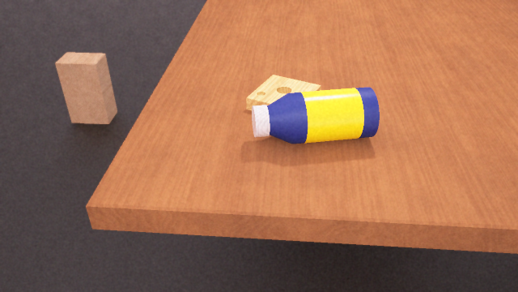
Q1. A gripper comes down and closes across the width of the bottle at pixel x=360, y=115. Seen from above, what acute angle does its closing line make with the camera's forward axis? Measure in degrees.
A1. 9°

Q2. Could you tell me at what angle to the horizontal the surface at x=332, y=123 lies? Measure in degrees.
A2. 77°

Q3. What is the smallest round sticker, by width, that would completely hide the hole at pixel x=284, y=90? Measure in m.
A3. 0.017 metres

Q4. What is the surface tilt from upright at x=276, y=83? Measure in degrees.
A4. 89°

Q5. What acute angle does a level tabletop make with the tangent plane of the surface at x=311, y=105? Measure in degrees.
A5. 32°

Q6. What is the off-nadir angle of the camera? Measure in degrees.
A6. 56°

